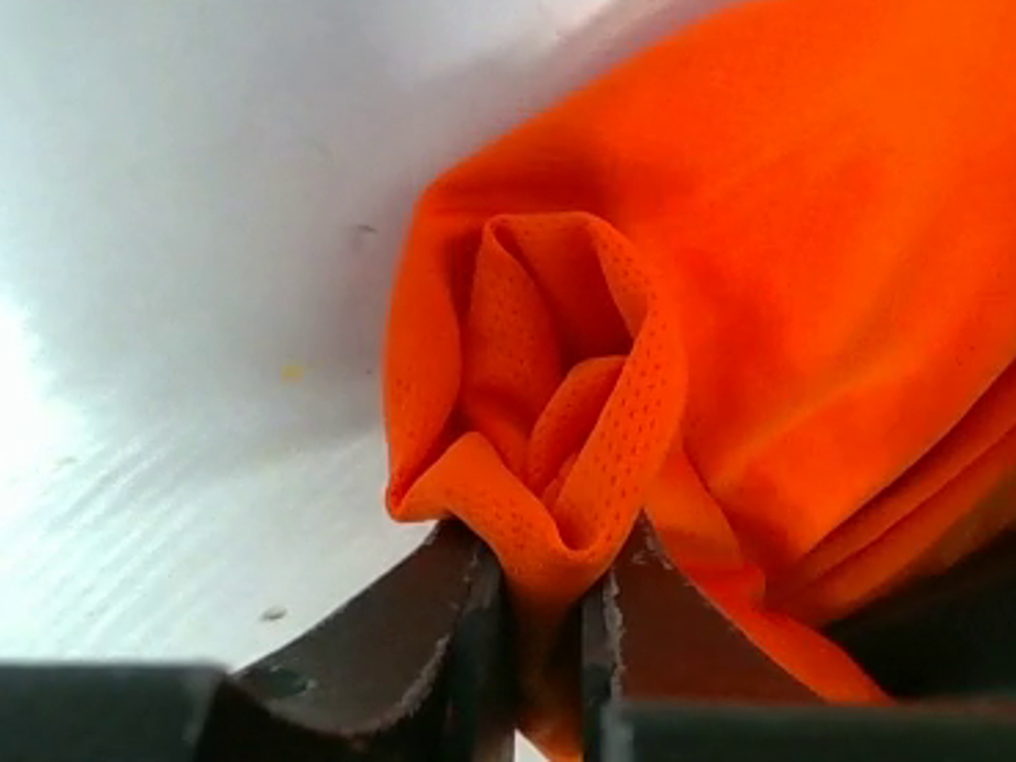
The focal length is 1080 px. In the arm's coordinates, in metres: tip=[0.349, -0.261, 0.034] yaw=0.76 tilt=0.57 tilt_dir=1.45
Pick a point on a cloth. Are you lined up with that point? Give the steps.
Cloth: pixel (557, 441)
Going straight down, the gripper lands at: (502, 404)
Error right in the image ≈ -0.005 m (measured parallel to the ground, though from here the point appears right of the landing spot)
Error up in the image ≈ 0.018 m (measured parallel to the ground, though from here the point appears below the landing spot)
Image right, in the arm's axes = (cos(yaw), sin(yaw)) = (cos(0.76), sin(0.76)) = (0.725, 0.689)
Image up, in the arm's axes = (-sin(yaw), cos(yaw)) = (-0.689, 0.725)
Move = error right · image right + error up · image up = -0.005 · (0.725, 0.689) + 0.018 · (-0.689, 0.725) = (-0.016, 0.010) m
Goal = tip + move = (0.349, -0.261) + (-0.016, 0.010) = (0.333, -0.251) m
Distance to move = √((-0.016)² + 0.010²) = 0.019 m
Lined up (within 0.02 m)? 0.019 < 0.02, so yes
